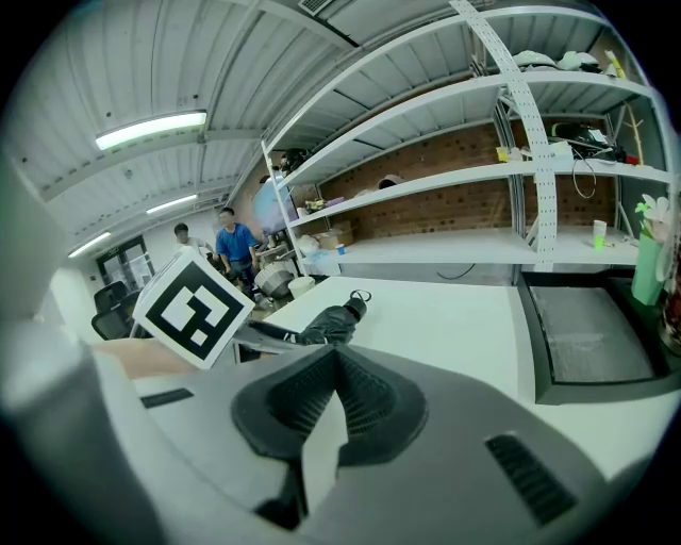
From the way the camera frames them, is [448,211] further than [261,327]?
Yes

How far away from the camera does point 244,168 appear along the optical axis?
3.066 metres

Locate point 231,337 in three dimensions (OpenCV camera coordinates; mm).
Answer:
(-78, 50, 98)

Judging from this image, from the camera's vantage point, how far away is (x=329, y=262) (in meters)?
1.448

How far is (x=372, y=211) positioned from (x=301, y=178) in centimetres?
79.9

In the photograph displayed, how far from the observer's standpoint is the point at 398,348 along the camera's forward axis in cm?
20.2

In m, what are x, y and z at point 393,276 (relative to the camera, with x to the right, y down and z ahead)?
(0.582, 0.091, 1.720)

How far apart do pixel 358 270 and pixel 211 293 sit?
1.969 metres

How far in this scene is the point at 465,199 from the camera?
105.6cm

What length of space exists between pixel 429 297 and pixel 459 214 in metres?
1.294

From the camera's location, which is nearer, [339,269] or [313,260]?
[313,260]

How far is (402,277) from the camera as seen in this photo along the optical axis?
1.647 meters

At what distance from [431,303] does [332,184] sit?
1.908m

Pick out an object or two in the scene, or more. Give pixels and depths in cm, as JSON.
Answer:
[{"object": "umbrella", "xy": [326, 326], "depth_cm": 22.1}]

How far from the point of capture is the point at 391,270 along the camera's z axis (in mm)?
1713

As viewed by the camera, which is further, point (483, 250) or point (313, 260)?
point (313, 260)

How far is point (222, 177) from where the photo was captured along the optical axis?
3.207 m

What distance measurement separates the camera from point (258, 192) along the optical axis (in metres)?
2.122
